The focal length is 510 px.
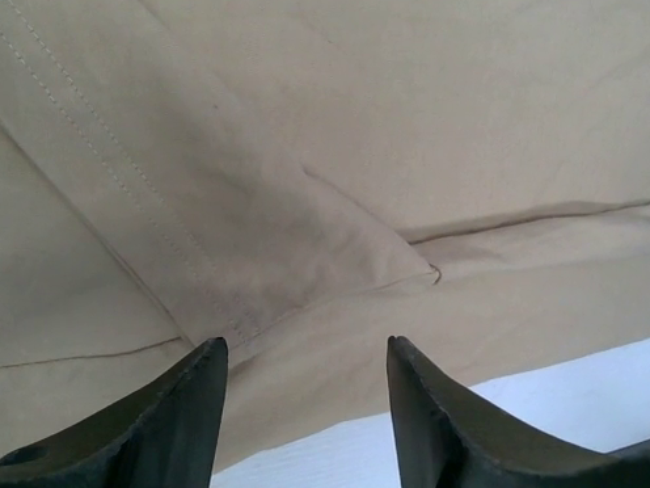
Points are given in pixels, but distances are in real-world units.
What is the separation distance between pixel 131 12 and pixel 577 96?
0.677 feet

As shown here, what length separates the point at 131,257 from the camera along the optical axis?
179 millimetres

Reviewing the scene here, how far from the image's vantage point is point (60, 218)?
0.164m

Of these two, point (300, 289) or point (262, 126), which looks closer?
point (262, 126)

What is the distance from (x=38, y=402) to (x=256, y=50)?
144 millimetres

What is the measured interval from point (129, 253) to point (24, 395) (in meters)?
0.061

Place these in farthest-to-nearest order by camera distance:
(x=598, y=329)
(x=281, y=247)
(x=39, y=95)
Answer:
(x=598, y=329) → (x=281, y=247) → (x=39, y=95)

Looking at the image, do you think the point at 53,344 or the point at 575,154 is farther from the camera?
the point at 575,154

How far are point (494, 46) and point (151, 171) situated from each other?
5.95 inches

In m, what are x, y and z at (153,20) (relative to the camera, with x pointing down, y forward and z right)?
(-0.068, 0.158, -0.052)

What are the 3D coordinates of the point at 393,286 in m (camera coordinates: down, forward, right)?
(0.020, 0.233, 0.032)

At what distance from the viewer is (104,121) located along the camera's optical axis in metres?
0.161

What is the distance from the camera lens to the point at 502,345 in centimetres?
28.9

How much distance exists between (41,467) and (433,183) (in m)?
0.192

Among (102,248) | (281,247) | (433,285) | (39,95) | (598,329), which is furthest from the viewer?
(598,329)

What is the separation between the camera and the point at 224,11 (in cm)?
16.6

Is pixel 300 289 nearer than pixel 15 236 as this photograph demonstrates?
No

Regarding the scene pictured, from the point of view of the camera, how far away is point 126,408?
92mm

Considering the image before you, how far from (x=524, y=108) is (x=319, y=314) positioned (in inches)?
5.32

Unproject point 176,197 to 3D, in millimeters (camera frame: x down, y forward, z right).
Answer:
(-16, 179, -52)

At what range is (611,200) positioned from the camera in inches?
11.43

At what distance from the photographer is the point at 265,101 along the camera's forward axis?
182 mm

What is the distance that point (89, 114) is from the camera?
0.159 meters
